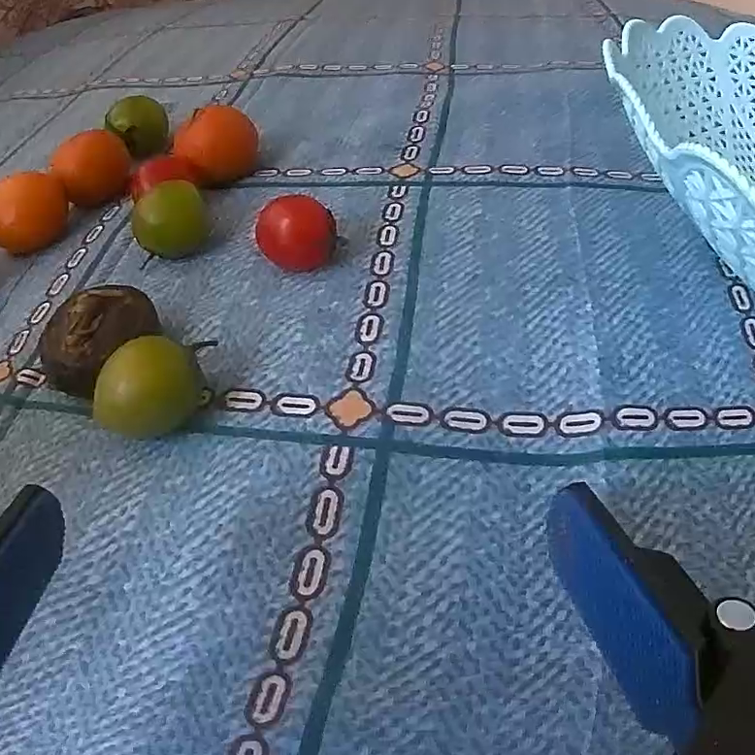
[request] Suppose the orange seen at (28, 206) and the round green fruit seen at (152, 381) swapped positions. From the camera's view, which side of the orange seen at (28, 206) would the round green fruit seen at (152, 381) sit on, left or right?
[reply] Left.
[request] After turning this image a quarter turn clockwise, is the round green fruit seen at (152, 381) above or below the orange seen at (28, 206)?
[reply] Below.
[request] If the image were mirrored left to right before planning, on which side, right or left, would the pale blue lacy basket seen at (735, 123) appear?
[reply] Left.
